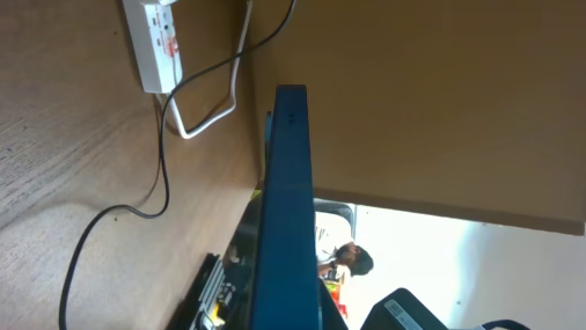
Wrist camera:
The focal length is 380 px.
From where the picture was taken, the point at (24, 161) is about 30 cm away.
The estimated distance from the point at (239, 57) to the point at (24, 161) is 50 cm.
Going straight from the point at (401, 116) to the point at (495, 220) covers 34 cm.
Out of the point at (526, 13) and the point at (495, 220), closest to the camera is the point at (526, 13).
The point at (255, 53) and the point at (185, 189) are 37 cm apart.
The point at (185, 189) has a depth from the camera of 57 cm.
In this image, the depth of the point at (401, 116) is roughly 80 cm.
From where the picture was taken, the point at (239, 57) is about 74 cm away.
